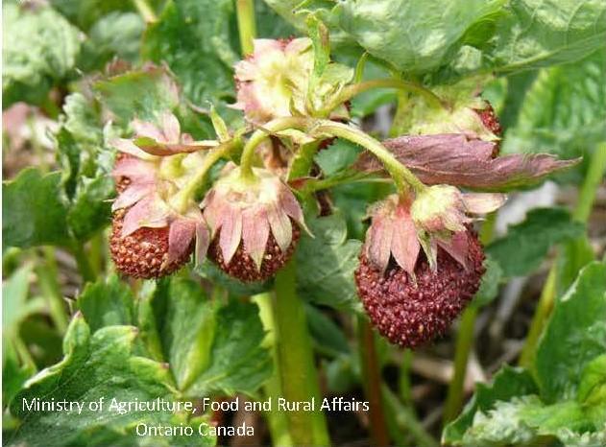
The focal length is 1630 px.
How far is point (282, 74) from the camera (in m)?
0.27
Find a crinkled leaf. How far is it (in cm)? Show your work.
Location: (466, 162)
Edge pixels: (364, 152), (577, 162)
Apparent span = sqrt((577 - 364)^2 + (162 - 152)^2) = 213 px
True span ≈ 3.4 cm
Distance = focal length * true span / apparent span = 1630 * 3.4 / 213 = 26.0 cm
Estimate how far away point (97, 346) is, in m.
0.28
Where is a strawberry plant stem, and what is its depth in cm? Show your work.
Location: (464, 343)
Edge pixels: (445, 424), (493, 213)
Apparent span = sqrt((493 - 445)^2 + (424 - 213)^2) = 216 px
True span ≈ 4.7 cm
Distance = focal length * true span / apparent span = 1630 * 4.7 / 216 = 35.5 cm
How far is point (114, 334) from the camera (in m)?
0.28
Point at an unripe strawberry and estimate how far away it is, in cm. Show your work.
Location: (419, 294)
Edge pixels: (367, 313), (483, 271)
Apparent span = sqrt((483 - 367)^2 + (313 - 271)^2) = 123 px
True span ≈ 2.0 cm
Distance = focal length * true span / apparent span = 1630 * 2.0 / 123 = 26.5 cm
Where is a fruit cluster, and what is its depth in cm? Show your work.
Location: (268, 207)
Edge pixels: (118, 165), (552, 169)
Apparent span = sqrt((552 - 118)^2 + (169 - 165)^2) = 434 px
True span ≈ 7.0 cm
Distance = focal length * true span / apparent span = 1630 * 7.0 / 434 = 26.3 cm
